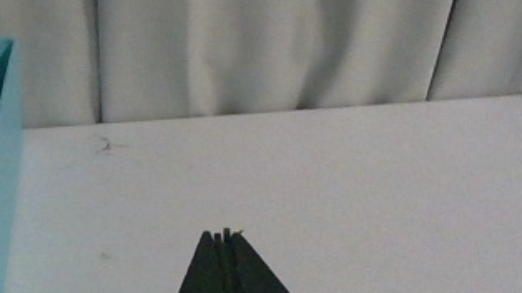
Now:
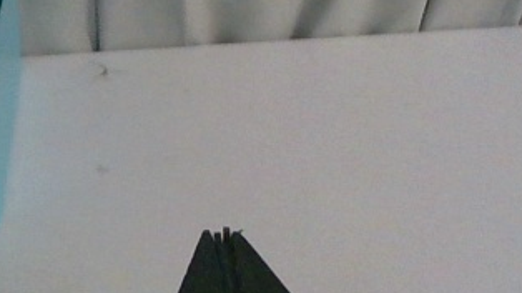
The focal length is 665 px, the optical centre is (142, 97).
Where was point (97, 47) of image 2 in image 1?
[99, 118]
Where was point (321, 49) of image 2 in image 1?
[328, 119]
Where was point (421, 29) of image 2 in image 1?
[428, 98]
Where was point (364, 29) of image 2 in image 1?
[371, 98]
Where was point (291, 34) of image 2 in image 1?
[297, 104]
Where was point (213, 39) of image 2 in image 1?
[218, 110]
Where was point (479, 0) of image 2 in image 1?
[487, 69]
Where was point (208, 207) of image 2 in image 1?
out of view
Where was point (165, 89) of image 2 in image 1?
[169, 164]
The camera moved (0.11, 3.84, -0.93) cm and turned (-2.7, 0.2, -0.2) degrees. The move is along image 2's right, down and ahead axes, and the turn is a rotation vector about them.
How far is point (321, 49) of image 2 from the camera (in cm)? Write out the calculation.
Match in image 1: (328, 119)
Lens distortion: small
Without the rotation = (328, 119) rotated by (2.7, -0.2, 0.2) degrees = (325, 88)
Disparity in y = 88 - 49 = 39 px
Pixels from centre = 88 - 97 = -9 px
Depth = (focal length * move down - pixels from centre * move ahead) / disparity = (665 * 3.84 - (-9) * (-0.93)) / 39 = (2553.6 - 8.37) / 39 = 2545.23 / 39 = 65.3 cm
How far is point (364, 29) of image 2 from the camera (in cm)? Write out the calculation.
Match in image 1: (371, 98)
Lens distortion: small
Without the rotation = (371, 98) rotated by (2.7, -0.2, 0.2) degrees = (369, 67)
Disparity in y = 67 - 29 = 38 px
Pixels from centre = 67 - 97 = -30 px
Depth = (focal length * move down - pixels from centre * move ahead) / disparity = (665 * 3.84 - (-30) * (-0.93)) / 38 = (2553.6 - 27.9) / 38 = 2525.7 / 38 = 66.5 cm
